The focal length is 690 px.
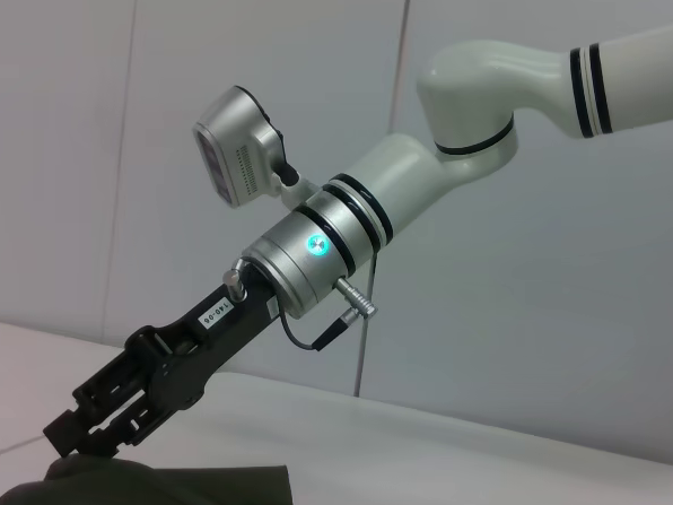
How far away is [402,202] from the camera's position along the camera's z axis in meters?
0.46

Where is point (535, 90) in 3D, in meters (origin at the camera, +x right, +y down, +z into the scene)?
(0.126, -0.102, 0.439)

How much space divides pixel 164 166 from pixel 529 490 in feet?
1.88

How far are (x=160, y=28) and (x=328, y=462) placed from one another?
57.6cm

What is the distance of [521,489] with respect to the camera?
595 millimetres

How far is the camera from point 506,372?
0.77 m

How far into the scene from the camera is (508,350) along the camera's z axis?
2.527 feet

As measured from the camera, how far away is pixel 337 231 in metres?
0.45

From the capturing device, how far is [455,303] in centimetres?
78.4

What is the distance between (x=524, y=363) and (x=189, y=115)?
1.645 ft

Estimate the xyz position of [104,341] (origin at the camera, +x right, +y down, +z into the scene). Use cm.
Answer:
(-30.9, 11.9, 92.1)

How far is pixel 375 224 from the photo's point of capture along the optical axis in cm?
45.7

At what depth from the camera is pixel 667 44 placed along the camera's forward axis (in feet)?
1.33

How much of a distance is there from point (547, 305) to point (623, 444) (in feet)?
0.54

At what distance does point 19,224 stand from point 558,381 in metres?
0.72

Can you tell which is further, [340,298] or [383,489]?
[340,298]

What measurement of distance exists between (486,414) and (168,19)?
0.61 meters

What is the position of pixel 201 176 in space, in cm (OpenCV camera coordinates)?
(-16.9, -9.5, 86.7)

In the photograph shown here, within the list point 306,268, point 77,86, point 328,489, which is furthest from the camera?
point 77,86

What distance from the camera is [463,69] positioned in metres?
0.45

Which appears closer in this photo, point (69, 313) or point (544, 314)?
point (544, 314)

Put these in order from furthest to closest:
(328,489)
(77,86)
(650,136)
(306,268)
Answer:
(77,86), (650,136), (328,489), (306,268)

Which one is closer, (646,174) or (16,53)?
(646,174)
